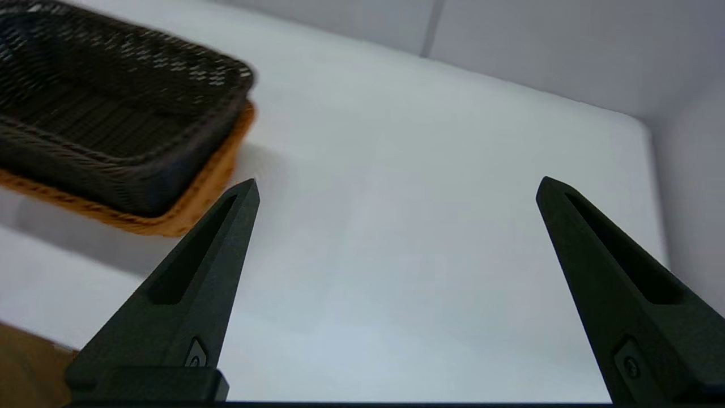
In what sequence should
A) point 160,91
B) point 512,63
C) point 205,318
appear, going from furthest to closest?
point 512,63, point 160,91, point 205,318

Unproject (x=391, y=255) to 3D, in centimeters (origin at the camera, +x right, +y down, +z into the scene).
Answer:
(3.0, 5.3, 40.9)

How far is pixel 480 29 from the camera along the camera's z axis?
21.40 inches

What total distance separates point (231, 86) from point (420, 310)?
311 mm

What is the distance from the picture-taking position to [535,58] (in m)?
0.552

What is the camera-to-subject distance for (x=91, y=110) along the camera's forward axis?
45.9 centimetres

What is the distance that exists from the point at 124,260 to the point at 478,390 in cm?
37.7

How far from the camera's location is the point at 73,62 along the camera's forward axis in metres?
0.448

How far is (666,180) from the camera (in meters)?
0.501

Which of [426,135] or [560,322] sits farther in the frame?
[426,135]

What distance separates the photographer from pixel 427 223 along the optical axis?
0.436 meters

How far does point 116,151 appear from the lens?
0.433 meters

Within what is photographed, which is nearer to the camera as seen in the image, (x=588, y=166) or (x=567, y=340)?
(x=567, y=340)

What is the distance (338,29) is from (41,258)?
51.5cm

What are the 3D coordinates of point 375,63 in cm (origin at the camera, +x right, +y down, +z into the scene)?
(1.7, -23.5, 59.4)

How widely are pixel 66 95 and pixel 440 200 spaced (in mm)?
496

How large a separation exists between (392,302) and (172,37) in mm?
372

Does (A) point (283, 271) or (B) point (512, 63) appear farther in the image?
(B) point (512, 63)

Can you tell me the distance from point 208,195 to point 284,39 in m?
0.366

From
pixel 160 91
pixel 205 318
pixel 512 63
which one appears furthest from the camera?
pixel 512 63

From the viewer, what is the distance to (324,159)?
0.476 m

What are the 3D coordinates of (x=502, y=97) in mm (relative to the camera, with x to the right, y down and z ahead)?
(217, -175, 575)

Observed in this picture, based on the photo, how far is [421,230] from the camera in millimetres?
429
